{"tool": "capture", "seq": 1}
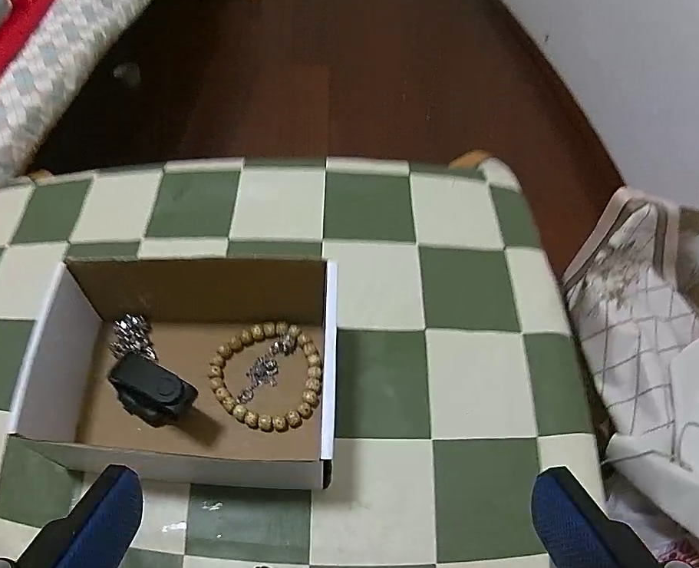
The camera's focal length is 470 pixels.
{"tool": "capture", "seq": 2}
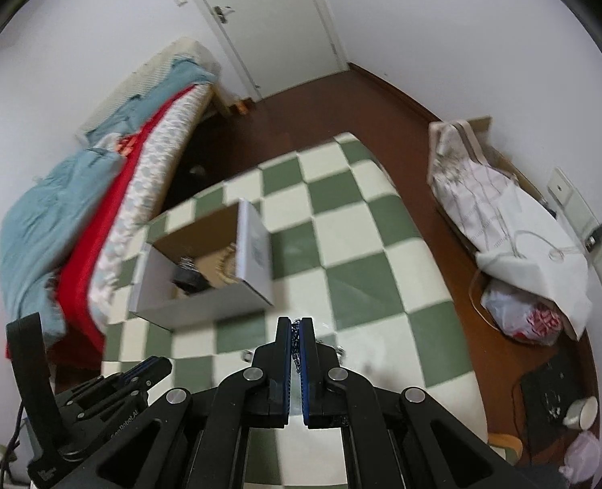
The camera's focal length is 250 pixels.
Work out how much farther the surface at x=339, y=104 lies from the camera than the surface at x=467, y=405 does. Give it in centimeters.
133.1
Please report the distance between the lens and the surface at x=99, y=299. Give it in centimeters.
42.5
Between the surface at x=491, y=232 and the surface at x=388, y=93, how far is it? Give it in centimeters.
138.8
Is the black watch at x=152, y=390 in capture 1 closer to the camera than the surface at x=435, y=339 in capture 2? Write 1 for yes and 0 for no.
0
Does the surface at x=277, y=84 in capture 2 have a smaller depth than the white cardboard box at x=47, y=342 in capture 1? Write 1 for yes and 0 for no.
0
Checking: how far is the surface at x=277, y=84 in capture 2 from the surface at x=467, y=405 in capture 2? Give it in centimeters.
243.6
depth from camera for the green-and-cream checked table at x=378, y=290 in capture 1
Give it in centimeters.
35.7
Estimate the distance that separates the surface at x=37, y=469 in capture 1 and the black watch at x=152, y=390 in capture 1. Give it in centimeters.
12.5
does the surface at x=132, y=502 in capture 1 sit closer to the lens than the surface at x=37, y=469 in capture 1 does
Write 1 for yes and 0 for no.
1
